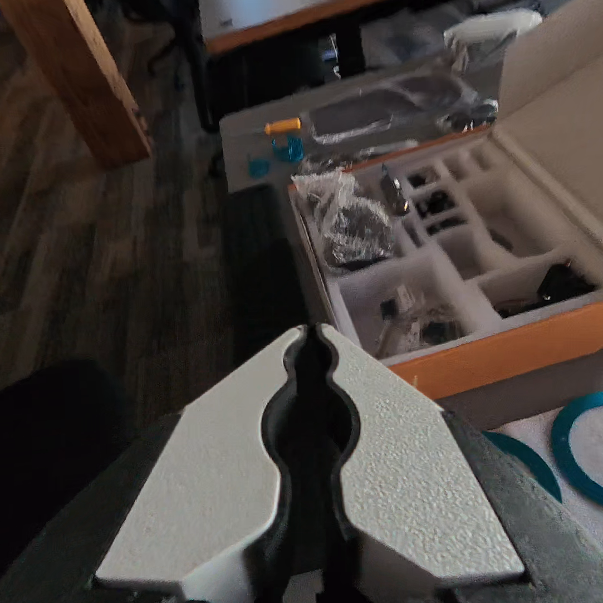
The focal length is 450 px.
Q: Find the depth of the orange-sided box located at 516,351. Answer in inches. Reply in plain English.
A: The camera is separated from the orange-sided box located at 516,351 by 16.5 inches.
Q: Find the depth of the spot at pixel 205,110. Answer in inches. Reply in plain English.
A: The camera is separated from the spot at pixel 205,110 by 68.9 inches.
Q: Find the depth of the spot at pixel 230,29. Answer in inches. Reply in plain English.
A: The camera is separated from the spot at pixel 230,29 by 48.9 inches.
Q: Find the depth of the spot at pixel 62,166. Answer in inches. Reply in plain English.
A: The camera is separated from the spot at pixel 62,166 by 111.4 inches.
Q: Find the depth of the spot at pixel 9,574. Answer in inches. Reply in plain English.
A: The camera is separated from the spot at pixel 9,574 by 2.4 inches.
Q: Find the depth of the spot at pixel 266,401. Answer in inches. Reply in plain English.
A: The camera is separated from the spot at pixel 266,401 by 3.8 inches.
